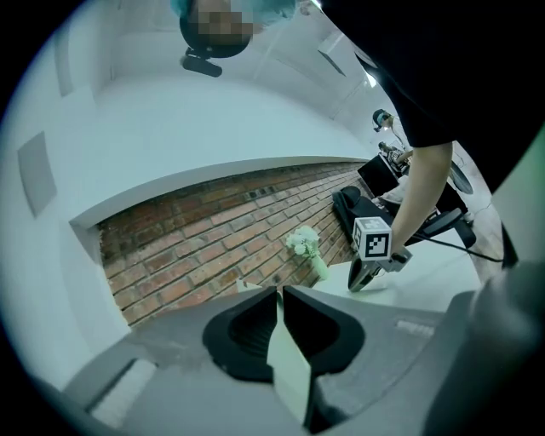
Input: I want to know how far the flowers at <302, 243> is from the camera. (in cm) Answer in JSON.
Output: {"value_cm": 52.2}
Input: I'm checking: the spot at pixel <291, 121> further than 70cm from the camera? Answer in JSON.
Output: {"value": true}
Input: Tell which is farther away: the spot at pixel <310, 127> or the spot at pixel <359, 125>. Answer in JSON.
Output: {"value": "spot at pixel <359, 125>"}
Input: Measure the straight-line distance from the spot at pixel <310, 127> to the spot at pixel <275, 152>. (in cm) Answer in JSON.
Output: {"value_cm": 91.2}
Input: Depth estimate for the spot at pixel <338, 121>, please. (in cm) Answer in JSON.
Output: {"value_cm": 268.7}
